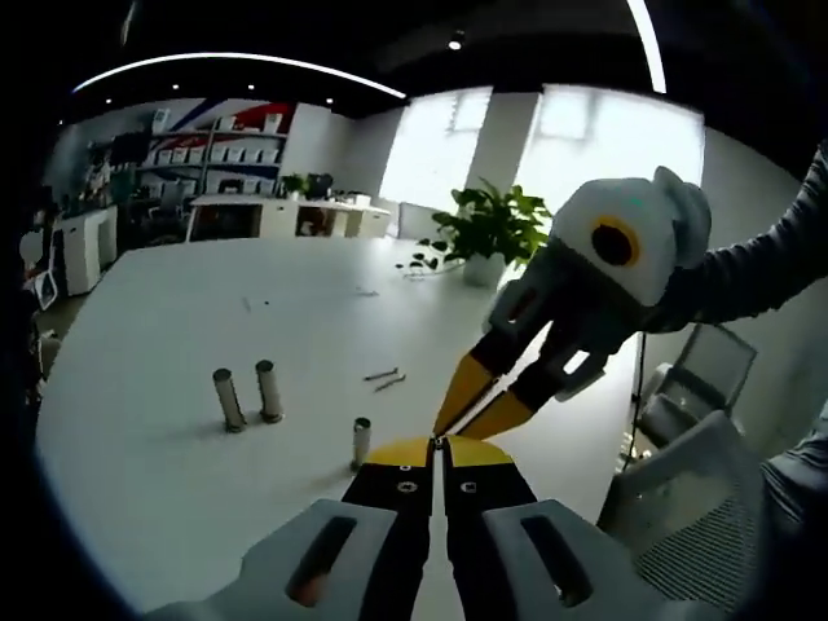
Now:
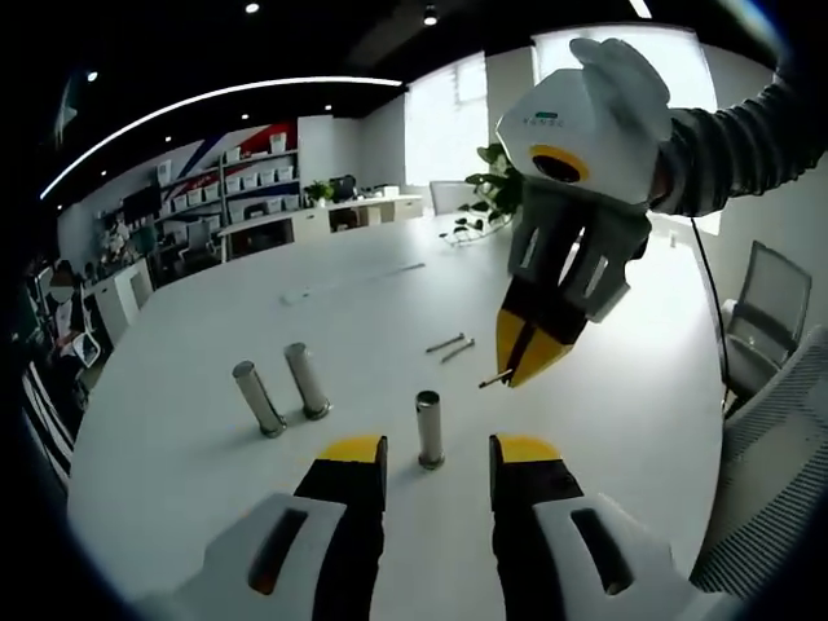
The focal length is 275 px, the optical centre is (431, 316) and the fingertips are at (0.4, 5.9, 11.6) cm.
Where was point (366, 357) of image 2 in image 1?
[316, 376]
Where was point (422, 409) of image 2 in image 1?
[358, 431]
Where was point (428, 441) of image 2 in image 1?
[358, 456]
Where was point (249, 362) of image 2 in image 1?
[226, 370]
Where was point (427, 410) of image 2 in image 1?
[361, 432]
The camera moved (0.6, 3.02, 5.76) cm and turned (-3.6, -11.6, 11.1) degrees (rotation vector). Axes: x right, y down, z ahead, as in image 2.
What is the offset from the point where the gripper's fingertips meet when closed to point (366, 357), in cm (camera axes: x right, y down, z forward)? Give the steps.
Match in image 1: (316, 376)
Lens distortion: too large to triangulate
Depth ≈ 28.4 cm
Right of the camera ≈ -6.8 cm
Down from the camera ≈ 4.4 cm
Offset = (right, down, depth) − fingertips = (-6.8, 4.4, 28.4) − (0.4, 5.9, 11.6) = (-7.2, -1.5, 16.8) cm
Between the fingers? no
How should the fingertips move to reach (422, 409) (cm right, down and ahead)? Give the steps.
Match in image 1: (358, 431)
Lens distortion: too large to triangulate
Depth ≈ 14.4 cm
Right of the camera ≈ -0.5 cm
Down from the camera ≈ 5.1 cm
Offset = (right, down, depth) − fingertips = (-0.5, 5.1, 14.4) − (0.4, 5.9, 11.6) = (-0.9, -0.8, 2.8) cm
Between the fingers? no
